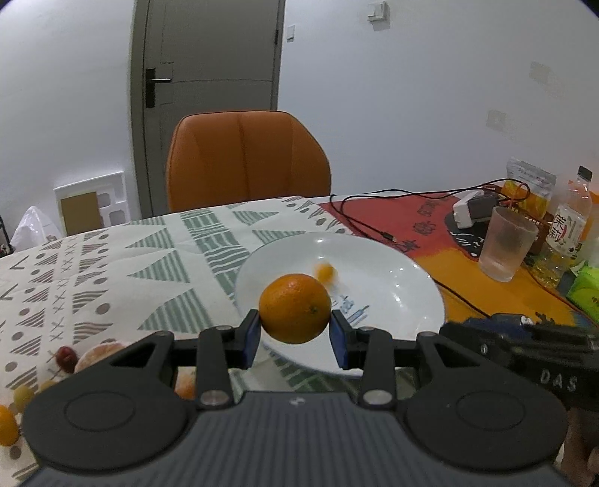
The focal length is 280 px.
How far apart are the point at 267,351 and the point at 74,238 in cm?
38.1

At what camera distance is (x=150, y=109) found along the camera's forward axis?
1.24 metres

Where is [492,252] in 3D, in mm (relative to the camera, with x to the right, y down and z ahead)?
(304, 2, 360)

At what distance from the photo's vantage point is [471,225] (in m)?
0.49

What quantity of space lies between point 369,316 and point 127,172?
1.57 metres

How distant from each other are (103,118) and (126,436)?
5.460ft

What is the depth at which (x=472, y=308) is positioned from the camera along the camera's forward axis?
0.30 metres

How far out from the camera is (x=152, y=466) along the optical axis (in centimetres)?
3.5

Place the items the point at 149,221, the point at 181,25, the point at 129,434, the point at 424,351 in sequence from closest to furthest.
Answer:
the point at 129,434
the point at 424,351
the point at 149,221
the point at 181,25

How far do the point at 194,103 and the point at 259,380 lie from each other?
1.58 meters

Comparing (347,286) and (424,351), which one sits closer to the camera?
(424,351)

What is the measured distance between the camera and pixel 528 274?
38.4 cm

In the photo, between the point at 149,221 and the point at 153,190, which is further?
the point at 153,190

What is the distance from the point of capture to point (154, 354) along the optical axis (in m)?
0.08

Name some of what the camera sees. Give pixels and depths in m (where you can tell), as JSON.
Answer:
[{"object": "white plate", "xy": [412, 299], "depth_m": 0.271}, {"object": "bench", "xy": [112, 262], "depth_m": 0.310}, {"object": "loose fruits", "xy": [67, 359]}]

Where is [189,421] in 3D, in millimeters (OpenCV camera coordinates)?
(-24, 38, 51)

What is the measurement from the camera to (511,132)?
51.3 centimetres

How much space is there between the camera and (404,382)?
0.20 metres
